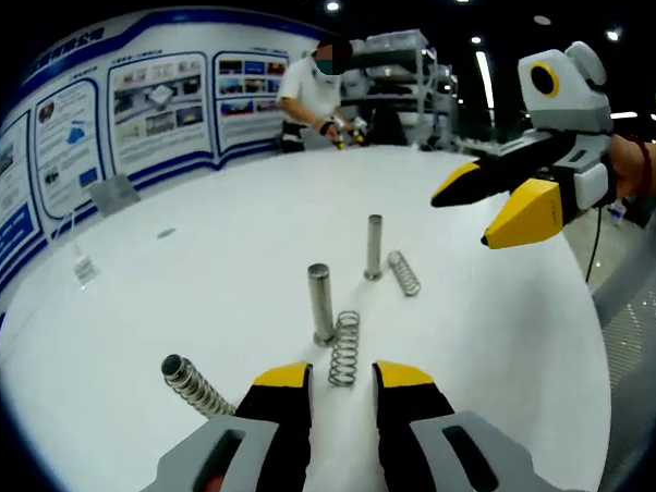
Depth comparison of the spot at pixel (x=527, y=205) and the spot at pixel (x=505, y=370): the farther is the spot at pixel (x=505, y=370).
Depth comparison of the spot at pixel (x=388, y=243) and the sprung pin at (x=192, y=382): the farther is the spot at pixel (x=388, y=243).
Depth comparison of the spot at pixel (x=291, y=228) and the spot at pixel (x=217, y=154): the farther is the spot at pixel (x=217, y=154).
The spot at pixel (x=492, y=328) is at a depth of one hundred thirty-six millimetres.
